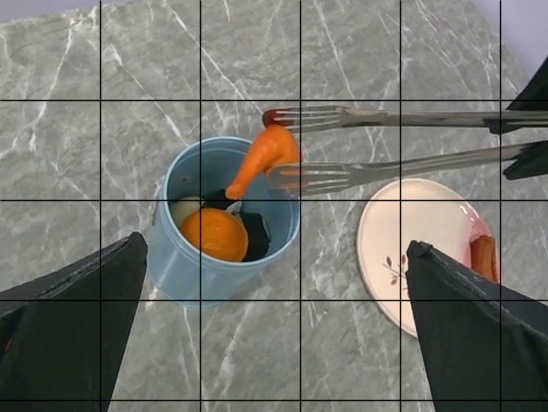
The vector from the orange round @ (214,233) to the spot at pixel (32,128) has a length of 9.6 in.
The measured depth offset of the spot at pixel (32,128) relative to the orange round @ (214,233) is 3.8 in.
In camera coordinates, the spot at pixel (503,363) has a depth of 3.2 in.
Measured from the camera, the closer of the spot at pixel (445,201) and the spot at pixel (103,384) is the spot at pixel (103,384).
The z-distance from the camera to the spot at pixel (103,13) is 21.7 in.
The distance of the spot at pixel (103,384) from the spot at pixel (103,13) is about 21.2 in.
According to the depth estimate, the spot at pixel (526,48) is 32.7 in from the camera.
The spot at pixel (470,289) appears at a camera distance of 3.9 in.
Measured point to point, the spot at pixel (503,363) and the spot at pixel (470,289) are 0.8 in apart.
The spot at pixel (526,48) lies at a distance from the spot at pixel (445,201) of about 17.5 in.
